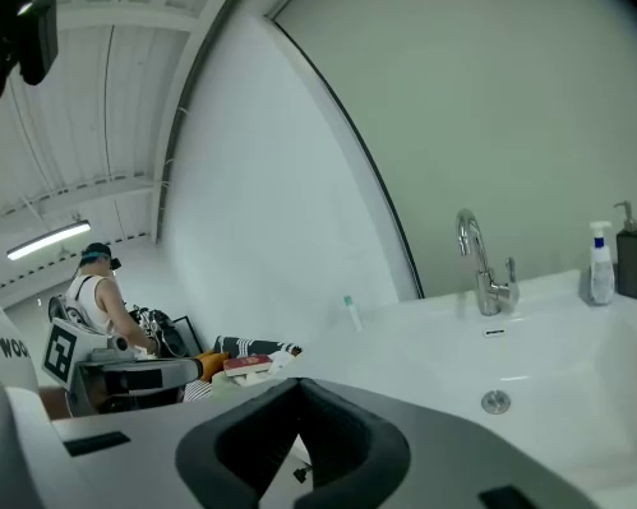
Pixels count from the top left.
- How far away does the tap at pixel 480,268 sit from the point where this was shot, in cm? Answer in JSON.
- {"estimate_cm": 37.8}
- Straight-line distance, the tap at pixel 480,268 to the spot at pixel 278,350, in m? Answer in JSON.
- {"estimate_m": 1.048}
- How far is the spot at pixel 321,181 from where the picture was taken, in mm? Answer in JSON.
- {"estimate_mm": 683}
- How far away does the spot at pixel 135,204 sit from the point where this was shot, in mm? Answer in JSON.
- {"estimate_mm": 2177}
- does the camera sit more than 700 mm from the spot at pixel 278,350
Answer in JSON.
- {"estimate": true}
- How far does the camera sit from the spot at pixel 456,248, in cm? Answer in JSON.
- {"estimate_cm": 60.7}
